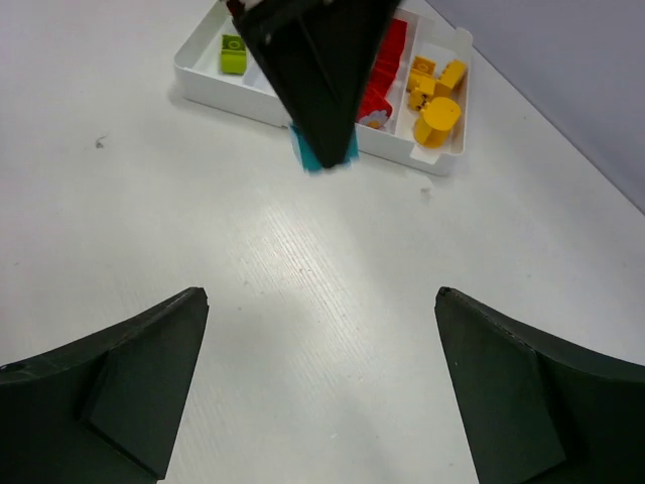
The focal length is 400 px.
(1) Does the spot at (589,451) or the spot at (259,461) sit farther from the camera?
Solution: The spot at (259,461) is further.
(2) The spot at (555,207) vs the spot at (207,382), which is nearer the lens?
Solution: The closer one is the spot at (207,382).
(3) Let me know whether the spot at (366,153) is farther from the camera than 20 cm.
Solution: yep
(4) How far is the spot at (422,234) from where the picture was taken? Roughly is fine.
Solution: Looks like 42 cm.
(5) Estimate the camera's range to the spot at (391,196). Roughly is fine.
Solution: I'd estimate 44 cm.
(6) Distance of the spot at (422,234) relative to the spot at (366,153)? Roughly is fine.
Solution: Approximately 12 cm.
